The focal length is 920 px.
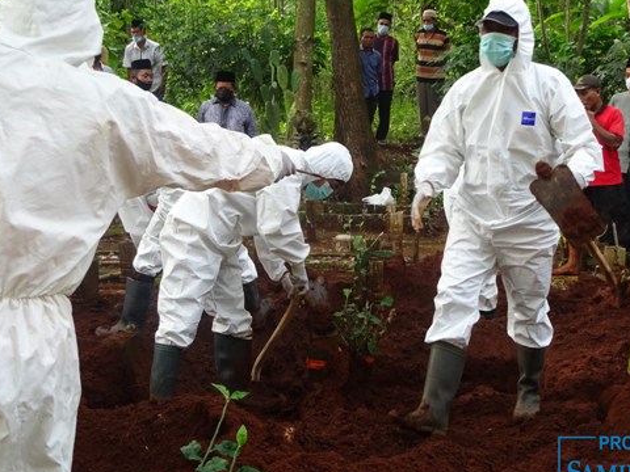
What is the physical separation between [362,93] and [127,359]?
6.80 meters

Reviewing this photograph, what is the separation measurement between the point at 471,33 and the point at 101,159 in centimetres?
1103

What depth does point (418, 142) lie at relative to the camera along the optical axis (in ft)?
48.7

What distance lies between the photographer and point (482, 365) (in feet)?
20.5

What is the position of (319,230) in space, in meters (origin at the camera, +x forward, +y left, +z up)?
(10.99, -0.06, 0.07)

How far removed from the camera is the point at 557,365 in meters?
6.13

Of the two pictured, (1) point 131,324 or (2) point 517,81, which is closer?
(2) point 517,81

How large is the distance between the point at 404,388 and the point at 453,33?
10122 millimetres

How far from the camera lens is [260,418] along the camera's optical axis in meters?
4.98

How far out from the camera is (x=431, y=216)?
11.6 meters

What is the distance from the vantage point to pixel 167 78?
47.6 ft

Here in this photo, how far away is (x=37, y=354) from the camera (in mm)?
2731

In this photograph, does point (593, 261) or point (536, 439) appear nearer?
point (536, 439)

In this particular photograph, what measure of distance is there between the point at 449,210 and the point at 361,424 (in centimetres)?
197

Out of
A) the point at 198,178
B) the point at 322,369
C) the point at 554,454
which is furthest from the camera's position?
the point at 322,369

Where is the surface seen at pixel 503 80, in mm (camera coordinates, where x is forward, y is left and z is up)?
(4859, -998, 825)

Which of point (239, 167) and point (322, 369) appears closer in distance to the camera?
point (239, 167)

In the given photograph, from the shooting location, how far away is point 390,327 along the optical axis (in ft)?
23.0

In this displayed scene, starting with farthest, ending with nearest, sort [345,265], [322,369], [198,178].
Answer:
[345,265]
[322,369]
[198,178]

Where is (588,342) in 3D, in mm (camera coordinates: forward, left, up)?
(6582, -1969, -770)

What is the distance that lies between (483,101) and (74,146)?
2692mm

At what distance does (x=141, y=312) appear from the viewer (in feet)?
22.2

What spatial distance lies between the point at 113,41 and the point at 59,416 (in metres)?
11.0
